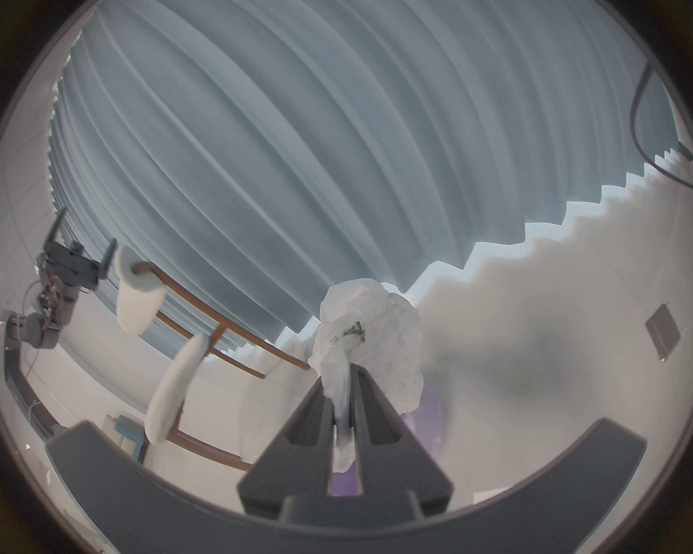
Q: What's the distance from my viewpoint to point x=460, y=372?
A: The camera is 39.4 cm from point x=460, y=372.
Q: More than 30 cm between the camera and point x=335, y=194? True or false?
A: True
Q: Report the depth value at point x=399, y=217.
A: Its depth is about 54.7 cm.
